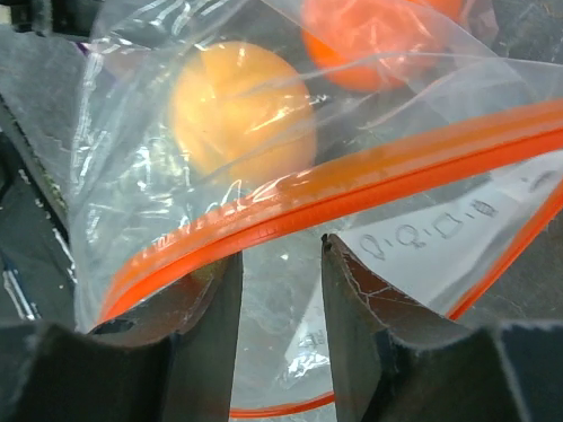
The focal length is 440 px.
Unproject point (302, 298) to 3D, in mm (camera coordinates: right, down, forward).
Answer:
(13, 54, 275)

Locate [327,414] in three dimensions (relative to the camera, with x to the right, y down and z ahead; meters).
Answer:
(0.028, 0.121, 0.267)

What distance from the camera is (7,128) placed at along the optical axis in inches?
15.75

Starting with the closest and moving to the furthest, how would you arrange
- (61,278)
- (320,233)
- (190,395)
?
(190,395) < (320,233) < (61,278)

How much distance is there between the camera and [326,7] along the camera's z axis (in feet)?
0.751

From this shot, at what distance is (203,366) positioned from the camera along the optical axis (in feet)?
0.252

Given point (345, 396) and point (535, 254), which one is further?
point (535, 254)

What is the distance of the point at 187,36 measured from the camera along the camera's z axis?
254mm

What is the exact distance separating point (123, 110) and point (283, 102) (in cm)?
10.9

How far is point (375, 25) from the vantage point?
0.221 meters

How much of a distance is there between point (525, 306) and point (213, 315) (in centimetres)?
19.4

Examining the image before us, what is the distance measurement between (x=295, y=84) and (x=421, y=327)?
0.588ft

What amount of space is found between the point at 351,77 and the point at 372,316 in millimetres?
174

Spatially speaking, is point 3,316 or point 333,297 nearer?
point 333,297

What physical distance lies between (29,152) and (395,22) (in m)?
0.330

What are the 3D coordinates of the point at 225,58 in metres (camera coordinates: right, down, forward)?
(-0.031, -0.084, 0.240)

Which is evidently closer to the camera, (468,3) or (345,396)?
(345,396)

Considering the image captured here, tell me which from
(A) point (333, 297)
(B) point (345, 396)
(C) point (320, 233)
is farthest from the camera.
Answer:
(C) point (320, 233)

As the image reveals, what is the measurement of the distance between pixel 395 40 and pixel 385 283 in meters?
0.165

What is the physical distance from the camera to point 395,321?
0.078 m

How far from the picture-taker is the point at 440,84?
0.228 metres

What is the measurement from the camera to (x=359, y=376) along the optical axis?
7.1 cm

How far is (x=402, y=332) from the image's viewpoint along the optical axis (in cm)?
7.1
